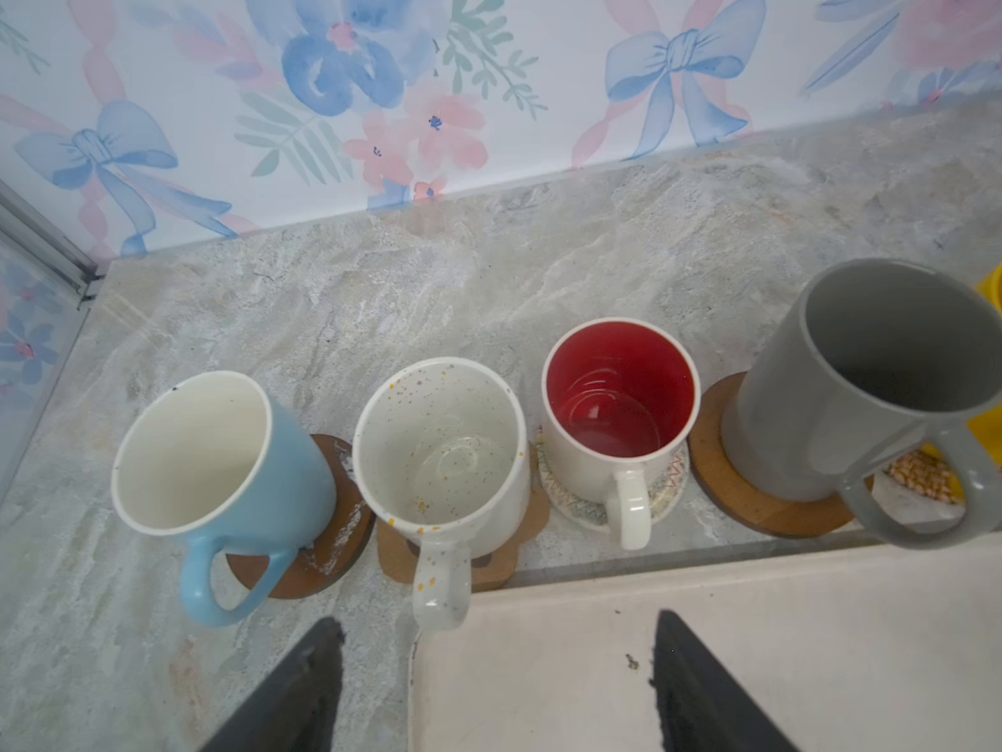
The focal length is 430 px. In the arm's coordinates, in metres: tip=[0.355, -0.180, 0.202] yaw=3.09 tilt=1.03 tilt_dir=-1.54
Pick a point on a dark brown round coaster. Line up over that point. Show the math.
Dark brown round coaster: pixel (323, 562)
Where the gripper would land: (528, 666)
Error right in the picture ≈ -0.133 m
Error up in the picture ≈ 0.057 m
Picture right, in the arm's axes = (cos(yaw), sin(yaw)) = (cos(3.09), sin(3.09)) = (-0.999, 0.052)
Picture up, in the arm's axes = (-sin(yaw), cos(yaw)) = (-0.052, -0.999)
Move = error right · picture right + error up · picture up = -0.133 · (-0.999, 0.052) + 0.057 · (-0.052, -0.999) = (0.130, -0.064) m
New position = tip + move = (0.355, -0.180) + (0.130, -0.064) = (0.485, -0.244) m
Distance to move = √(0.130² + (-0.064)²) = 0.145 m
Lined up already (within 0.02 m)? 0.145 ≥ 0.02, so no
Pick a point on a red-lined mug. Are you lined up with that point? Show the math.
Red-lined mug: pixel (621, 381)
Where the gripper would land: (528, 666)
Error right in the picture ≈ 0.074 m
Error up in the picture ≈ 0.156 m
Picture right, in the arm's axes = (cos(yaw), sin(yaw)) = (cos(3.09), sin(3.09)) = (-0.999, 0.052)
Picture up, in the arm's axes = (-sin(yaw), cos(yaw)) = (-0.052, -0.999)
Move = error right · picture right + error up · picture up = 0.074 · (-0.999, 0.052) + 0.156 · (-0.052, -0.999) = (-0.082, -0.152) m
New position = tip + move = (0.355, -0.180) + (-0.082, -0.152) = (0.273, -0.332) m
Distance to move = √((-0.082)² + (-0.152)²) = 0.173 m
Lined up (within 0.02 m)? 0.173 ≥ 0.02, so no
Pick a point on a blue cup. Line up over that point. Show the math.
Blue cup: pixel (221, 472)
Where the gripper would land: (528, 666)
Error right in the picture ≈ -0.187 m
Error up in the picture ≈ 0.100 m
Picture right, in the arm's axes = (cos(yaw), sin(yaw)) = (cos(3.09), sin(3.09)) = (-0.999, 0.052)
Picture up, in the arm's axes = (-sin(yaw), cos(yaw)) = (-0.052, -0.999)
Move = error right · picture right + error up · picture up = -0.187 · (-0.999, 0.052) + 0.100 · (-0.052, -0.999) = (0.182, -0.110) m
New position = tip + move = (0.355, -0.180) + (0.182, -0.110) = (0.537, -0.290) m
Distance to move = √(0.182² + (-0.110)²) = 0.213 m
Lined up already (within 0.02 m)? 0.213 ≥ 0.02, so no
